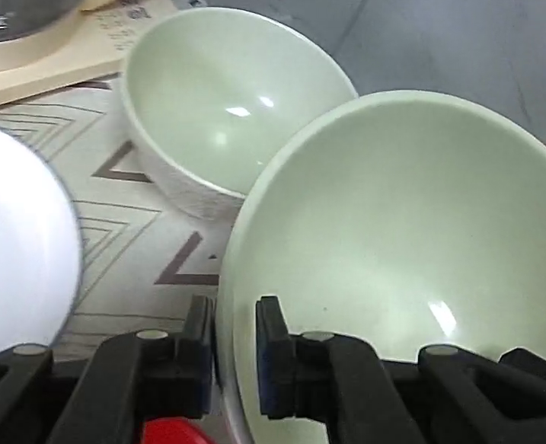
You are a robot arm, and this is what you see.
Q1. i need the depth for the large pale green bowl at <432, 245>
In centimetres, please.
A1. 21.4

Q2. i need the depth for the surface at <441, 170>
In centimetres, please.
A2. 19.7

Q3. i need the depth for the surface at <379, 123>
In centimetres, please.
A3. 17.9

